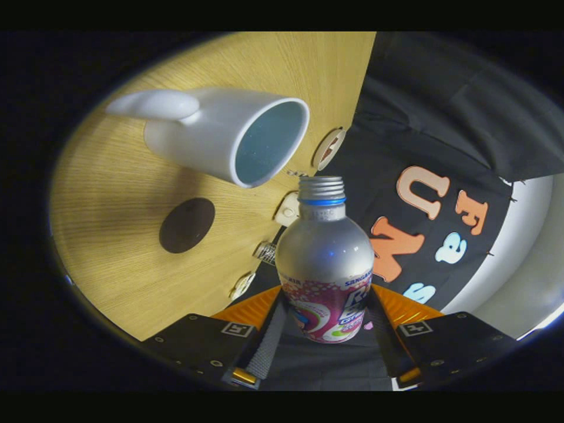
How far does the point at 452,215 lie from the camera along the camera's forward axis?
1.935ft

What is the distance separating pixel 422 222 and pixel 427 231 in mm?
54

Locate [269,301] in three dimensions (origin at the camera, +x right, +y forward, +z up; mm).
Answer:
(-11, 113, -68)

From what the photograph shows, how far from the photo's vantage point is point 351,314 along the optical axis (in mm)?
109

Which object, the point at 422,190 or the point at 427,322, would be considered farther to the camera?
the point at 422,190

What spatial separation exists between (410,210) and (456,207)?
0.26 meters

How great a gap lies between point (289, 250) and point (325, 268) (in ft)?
0.08

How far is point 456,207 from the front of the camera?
583 millimetres

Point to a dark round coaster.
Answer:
(187, 225)

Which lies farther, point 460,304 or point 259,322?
point 460,304

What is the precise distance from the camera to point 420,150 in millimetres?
647

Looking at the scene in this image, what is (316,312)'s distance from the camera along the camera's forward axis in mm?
110

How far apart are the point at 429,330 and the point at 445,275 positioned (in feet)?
3.06

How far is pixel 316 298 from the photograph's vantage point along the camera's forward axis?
0.10 meters

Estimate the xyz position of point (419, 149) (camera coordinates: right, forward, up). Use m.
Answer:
(0.608, 0.648, 0.338)

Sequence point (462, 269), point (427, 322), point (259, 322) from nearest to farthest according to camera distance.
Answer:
point (427, 322)
point (259, 322)
point (462, 269)

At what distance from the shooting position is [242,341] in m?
0.06

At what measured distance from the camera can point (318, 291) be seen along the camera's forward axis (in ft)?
0.33
